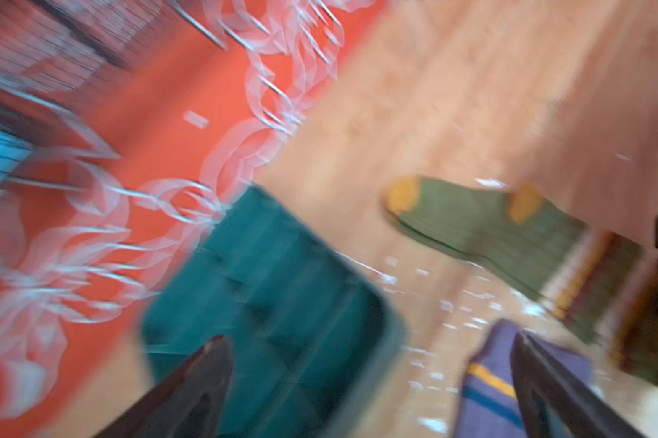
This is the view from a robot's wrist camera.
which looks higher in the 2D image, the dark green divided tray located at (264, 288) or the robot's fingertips The dark green divided tray located at (264, 288).
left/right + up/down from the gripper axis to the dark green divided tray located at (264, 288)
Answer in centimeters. 12.8 centimetres to the left / 18.2 centimetres down.
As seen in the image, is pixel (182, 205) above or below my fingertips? Above.
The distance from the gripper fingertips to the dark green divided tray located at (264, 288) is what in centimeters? 30.6 centimetres.
